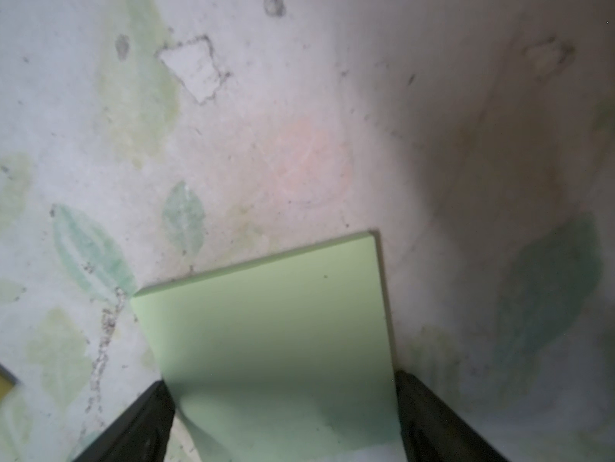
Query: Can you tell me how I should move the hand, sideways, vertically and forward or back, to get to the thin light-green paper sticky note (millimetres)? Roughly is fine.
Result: Left by 8mm, up by 22mm and forward by 3mm
